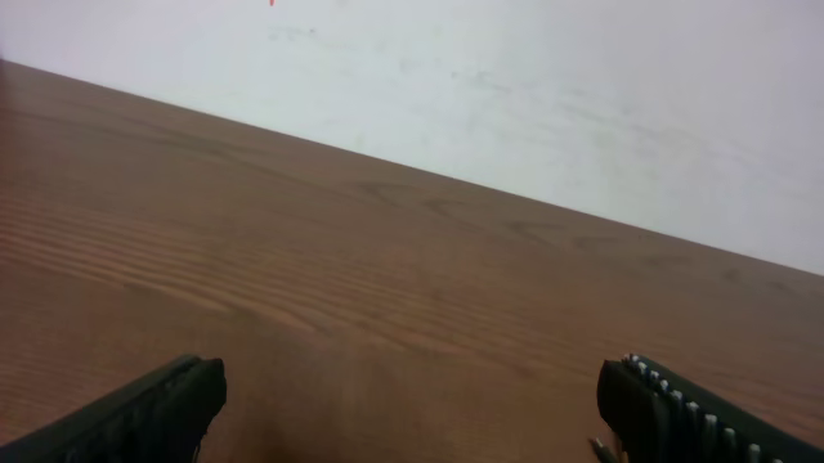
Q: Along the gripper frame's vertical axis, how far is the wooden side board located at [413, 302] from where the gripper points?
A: 5.7 inches down.
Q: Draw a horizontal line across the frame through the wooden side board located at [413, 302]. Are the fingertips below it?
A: Yes.
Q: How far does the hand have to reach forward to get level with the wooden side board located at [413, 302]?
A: About 9.1 inches.
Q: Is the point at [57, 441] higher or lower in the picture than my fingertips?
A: Lower.
